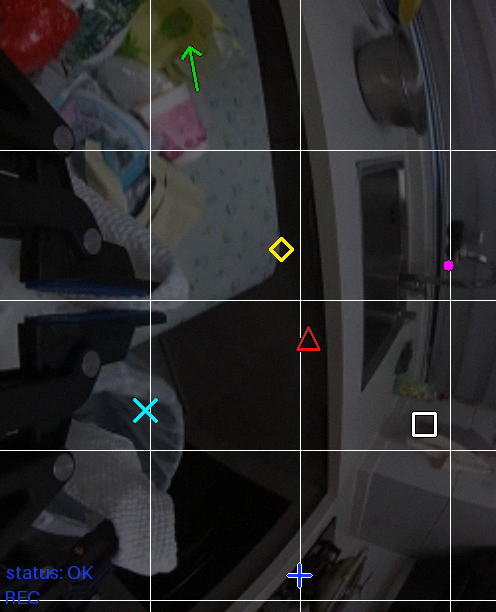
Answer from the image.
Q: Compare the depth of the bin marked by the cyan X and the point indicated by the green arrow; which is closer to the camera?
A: That would be the point indicated by the green arrow.
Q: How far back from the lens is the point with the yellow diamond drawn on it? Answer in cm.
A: Looks like 67.9 centimeters.
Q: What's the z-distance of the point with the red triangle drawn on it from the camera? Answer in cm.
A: Its depth is about 74.1 centimeters.
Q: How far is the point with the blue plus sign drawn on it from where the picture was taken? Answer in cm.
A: The camera is 85.6 centimeters from the point with the blue plus sign drawn on it.
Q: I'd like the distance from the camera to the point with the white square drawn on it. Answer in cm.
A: I'd estimate 106.1 centimeters.
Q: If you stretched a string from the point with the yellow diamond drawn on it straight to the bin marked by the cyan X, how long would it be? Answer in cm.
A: Around 41.4 centimeters.
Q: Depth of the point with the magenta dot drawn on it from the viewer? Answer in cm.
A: 101.5 centimeters, roughly.
